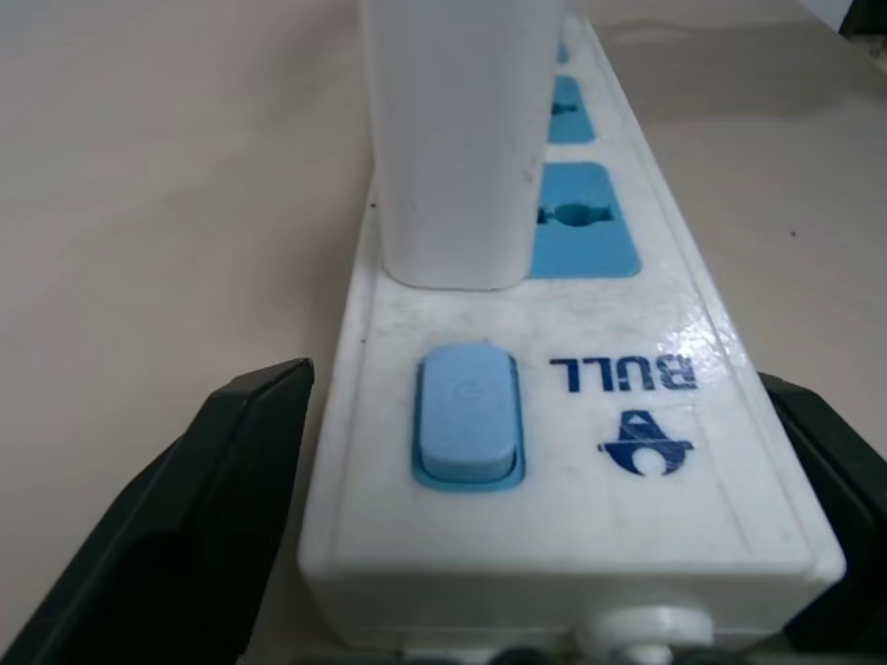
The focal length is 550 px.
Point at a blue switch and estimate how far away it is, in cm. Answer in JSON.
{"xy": [469, 437], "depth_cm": 6.4}
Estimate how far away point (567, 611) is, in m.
0.062
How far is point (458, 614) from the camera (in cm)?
6.3
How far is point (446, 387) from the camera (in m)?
0.069
